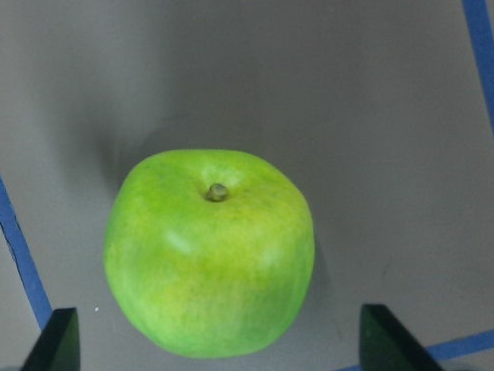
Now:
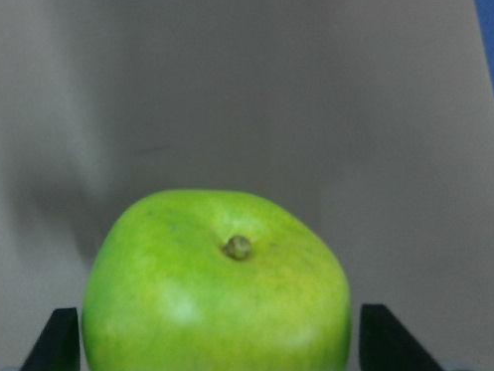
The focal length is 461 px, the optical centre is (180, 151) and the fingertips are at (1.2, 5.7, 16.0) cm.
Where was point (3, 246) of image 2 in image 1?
[56, 197]
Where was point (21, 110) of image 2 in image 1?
[68, 87]
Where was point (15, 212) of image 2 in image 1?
[65, 169]
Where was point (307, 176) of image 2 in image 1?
[307, 137]
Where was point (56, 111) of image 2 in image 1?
[96, 87]
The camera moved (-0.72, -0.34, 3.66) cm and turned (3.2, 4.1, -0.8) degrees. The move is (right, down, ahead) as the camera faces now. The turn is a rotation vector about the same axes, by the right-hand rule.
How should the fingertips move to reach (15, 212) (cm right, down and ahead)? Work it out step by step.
In image 1: (65, 169)
Lens distortion: small
Corrected for the turn = (65, 169) rotated by (-3.2, -4.1, 0.8) degrees = (28, 194)
Shift in y = 194 - 212 = -18 px
Pixels from centre = 194 - 151 = 43 px
Depth = (focal length × move down - pixels from centre × move ahead) / shift = (461 × (-0.34) - 43 × 3.66) / (-18) = (-156.74 - 157.38) / (-18) = -314.12 / (-18) = 17.5 cm
Right of the camera = (x - centre x) × depth / focal length = (15 - 180) × 17.5 / 461 = -6.3 cm
Down from the camera = (y - centre y) × depth / focal length = (212 - 151) × 17.5 / 461 = 2.3 cm
Offset = (right, down, depth) - fingertips = (-6.3, 2.3, 17.5) - (1.2, 5.7, 16.0) = (-7.5, -3.4, 1.5) cm
Between the fingers? no
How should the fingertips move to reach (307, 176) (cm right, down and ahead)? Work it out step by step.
In image 1: (307, 137)
Lens distortion: small
Corrected for the turn = (307, 137) rotated by (-3.2, -4.1, 0.8) degrees = (272, 164)
Shift in x = 272 - 307 = -35 px
Pixels from centre = 272 - 180 = 92 px
Depth = (focal length × move right - pixels from centre × move ahead) / shift = (461 × (-0.72) - 92 × 3.66) / (-35) = (-331.92 - 336.72) / (-35) = -668.64 / (-35) = 19.1 cm
Right of the camera = (x - centre x) × depth / focal length = (307 - 180) × 19.1 / 461 = 5.3 cm
Down from the camera = (y - centre y) × depth / focal length = (176 - 151) × 19.1 / 461 = 1.0 cm
Offset = (right, down, depth) - fingertips = (5.3, 1.0, 19.1) - (1.2, 5.7, 16.0) = (4.1, -4.7, 3.1) cm
Between the fingers? no
